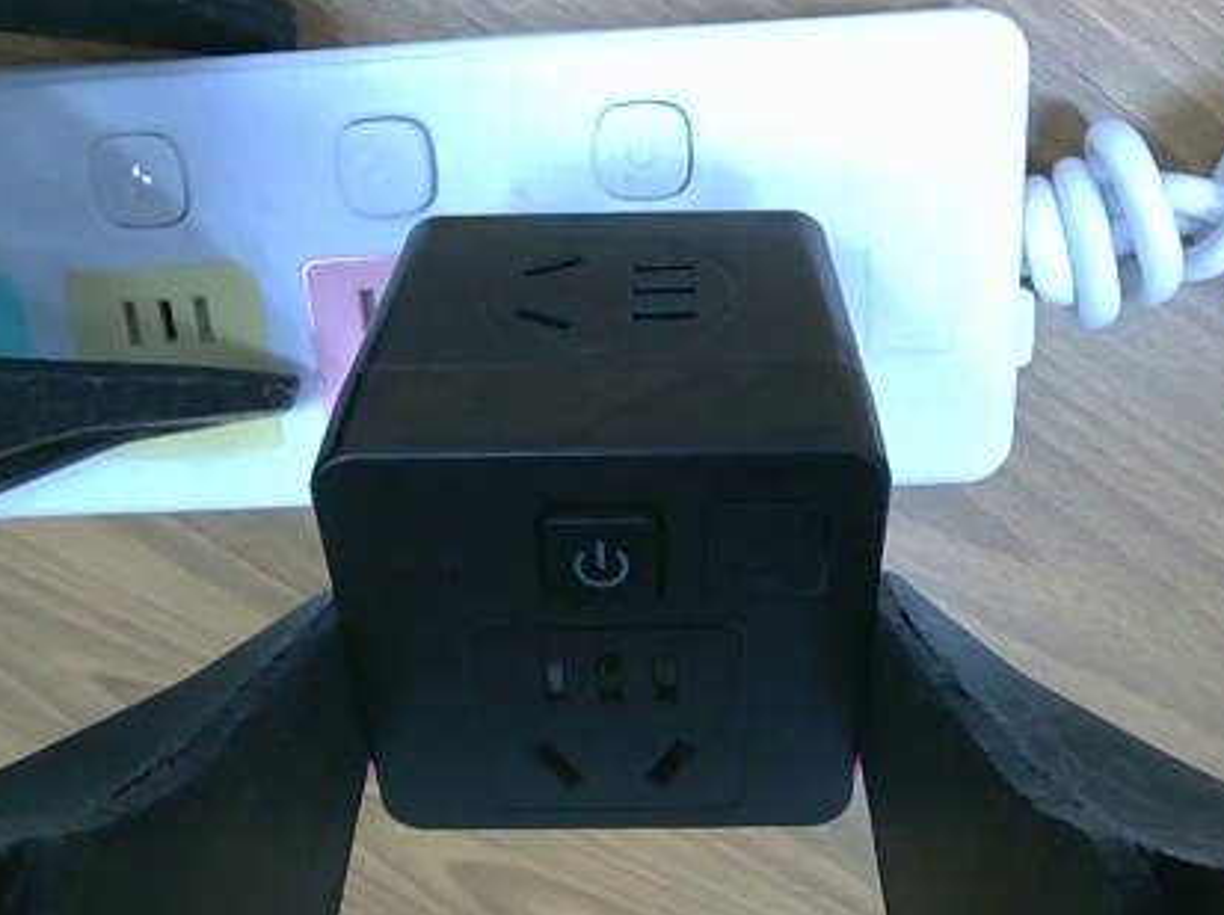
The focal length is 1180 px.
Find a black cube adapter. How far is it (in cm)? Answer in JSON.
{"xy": [609, 504], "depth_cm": 11.9}
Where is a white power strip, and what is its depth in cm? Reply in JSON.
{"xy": [831, 75], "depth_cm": 18.1}
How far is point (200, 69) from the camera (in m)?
0.185
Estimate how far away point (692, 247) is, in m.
0.153
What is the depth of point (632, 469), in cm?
11.7
